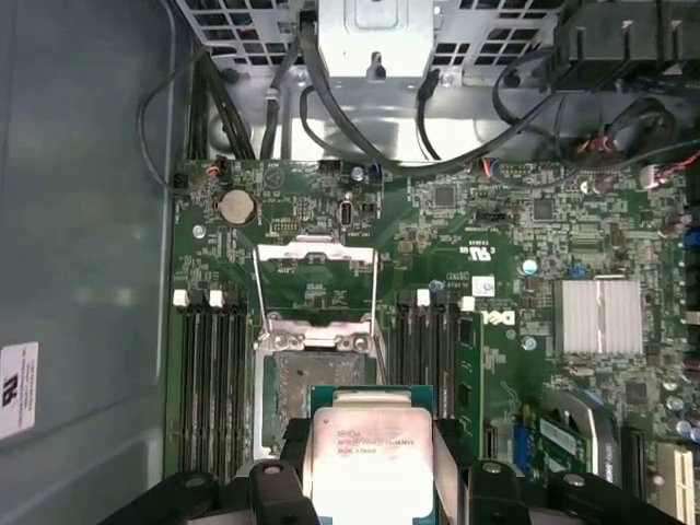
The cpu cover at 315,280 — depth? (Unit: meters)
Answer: 0.255
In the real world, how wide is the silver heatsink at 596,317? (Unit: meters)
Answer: 0.046
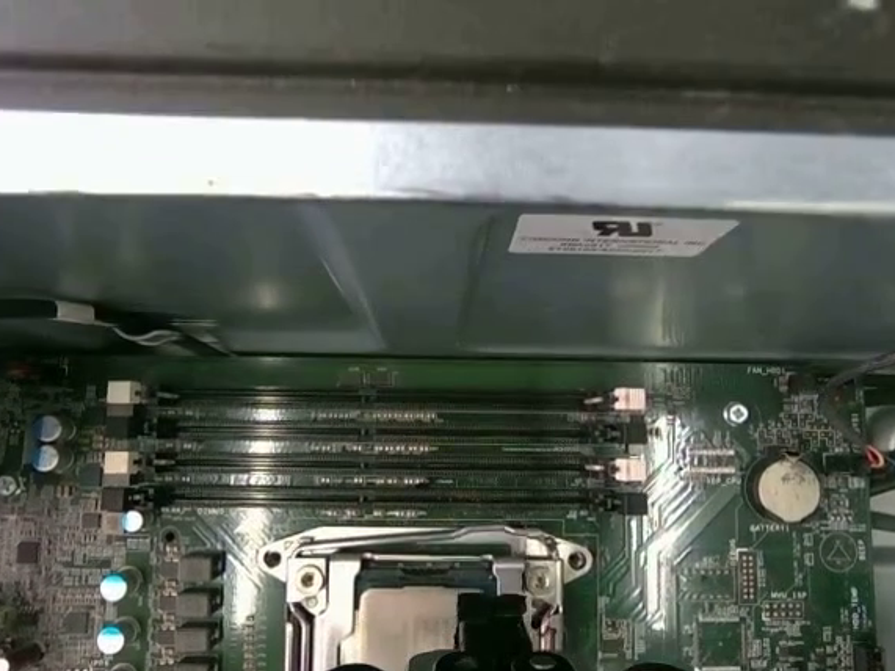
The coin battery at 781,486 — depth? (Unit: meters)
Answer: 0.192
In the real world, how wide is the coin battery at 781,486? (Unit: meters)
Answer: 0.023
